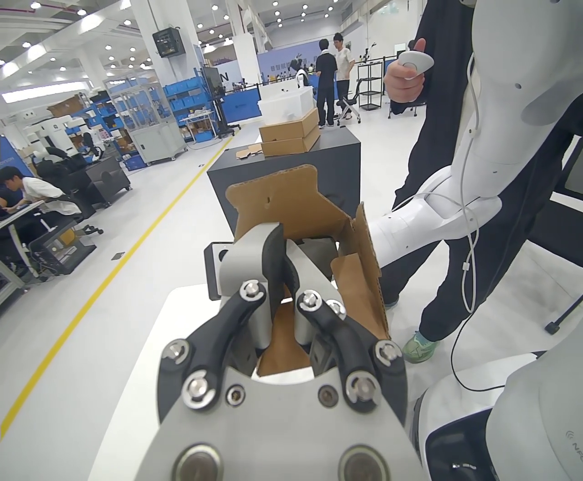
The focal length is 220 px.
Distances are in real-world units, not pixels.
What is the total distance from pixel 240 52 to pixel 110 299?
6.991 meters

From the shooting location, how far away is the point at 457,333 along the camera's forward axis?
1.086 metres

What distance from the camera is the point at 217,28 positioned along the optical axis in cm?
555.9

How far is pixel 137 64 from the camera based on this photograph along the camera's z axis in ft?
17.435

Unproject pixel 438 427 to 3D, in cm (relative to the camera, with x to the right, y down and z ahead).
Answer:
(46.9, 56.1, 61.2)

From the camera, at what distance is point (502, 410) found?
0.859ft

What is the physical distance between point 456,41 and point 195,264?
6.551 feet

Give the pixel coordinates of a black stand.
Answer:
(318, 168)

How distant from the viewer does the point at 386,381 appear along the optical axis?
63mm

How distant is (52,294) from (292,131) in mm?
2737

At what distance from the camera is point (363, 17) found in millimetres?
5463

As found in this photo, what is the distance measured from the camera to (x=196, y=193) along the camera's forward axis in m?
3.197

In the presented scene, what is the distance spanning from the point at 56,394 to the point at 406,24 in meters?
8.255

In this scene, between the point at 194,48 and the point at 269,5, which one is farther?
the point at 269,5

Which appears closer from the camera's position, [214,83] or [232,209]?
[232,209]

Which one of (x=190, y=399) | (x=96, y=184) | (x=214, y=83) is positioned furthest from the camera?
(x=214, y=83)

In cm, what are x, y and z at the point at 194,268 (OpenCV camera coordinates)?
(-77.7, 21.6, 187.3)

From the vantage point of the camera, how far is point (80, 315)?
168.7cm
